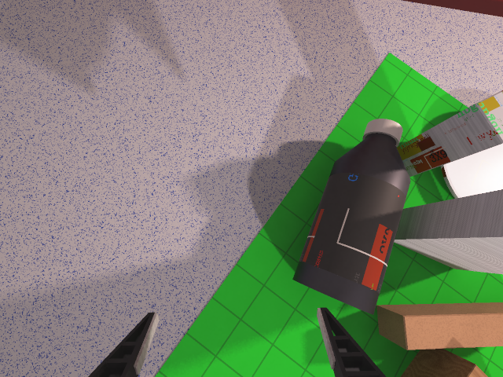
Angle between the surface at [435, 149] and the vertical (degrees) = 0
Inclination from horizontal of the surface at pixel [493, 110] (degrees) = 0
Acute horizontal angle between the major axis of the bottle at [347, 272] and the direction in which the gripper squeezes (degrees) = 66
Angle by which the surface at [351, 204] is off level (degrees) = 33
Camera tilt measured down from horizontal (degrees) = 77
